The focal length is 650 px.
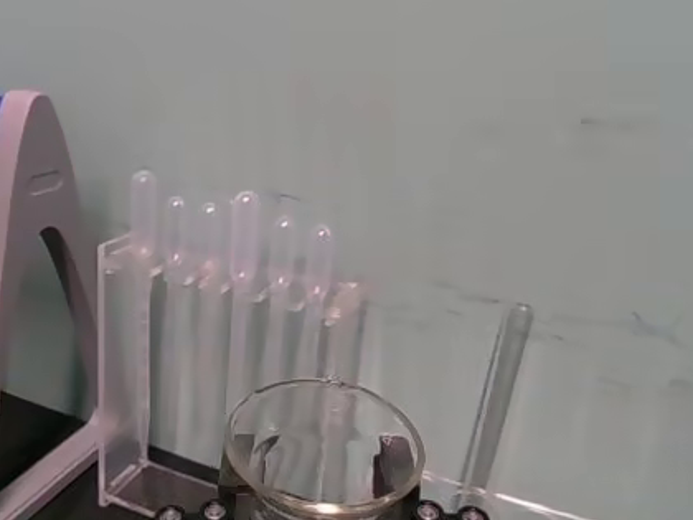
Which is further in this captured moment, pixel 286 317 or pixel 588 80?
pixel 286 317

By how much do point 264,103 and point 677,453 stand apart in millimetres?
309

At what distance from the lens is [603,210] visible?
0.352 metres

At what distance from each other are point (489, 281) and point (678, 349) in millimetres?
103

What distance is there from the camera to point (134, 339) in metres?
0.429

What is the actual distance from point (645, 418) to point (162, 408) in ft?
1.075

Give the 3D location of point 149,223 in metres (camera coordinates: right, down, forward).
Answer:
(-0.119, -0.022, 0.384)

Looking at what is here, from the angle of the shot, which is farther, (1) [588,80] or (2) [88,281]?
(2) [88,281]

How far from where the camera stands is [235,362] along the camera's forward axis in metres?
0.454

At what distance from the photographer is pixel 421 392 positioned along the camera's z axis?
16.38 inches

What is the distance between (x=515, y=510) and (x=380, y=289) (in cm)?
15.7

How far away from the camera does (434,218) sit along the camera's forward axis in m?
0.382

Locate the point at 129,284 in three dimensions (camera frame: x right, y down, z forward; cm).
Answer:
(-13.9, 1.6, 40.6)

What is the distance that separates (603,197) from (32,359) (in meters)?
0.449

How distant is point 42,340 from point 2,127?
22.8 cm

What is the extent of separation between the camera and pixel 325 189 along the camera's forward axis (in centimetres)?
39.9

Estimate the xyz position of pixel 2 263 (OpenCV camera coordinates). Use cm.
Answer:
(-19.3, 0.2, 34.9)

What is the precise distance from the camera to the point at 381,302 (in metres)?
0.408

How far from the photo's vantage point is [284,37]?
38.1 cm

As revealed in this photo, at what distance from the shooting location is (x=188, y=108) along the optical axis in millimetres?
415
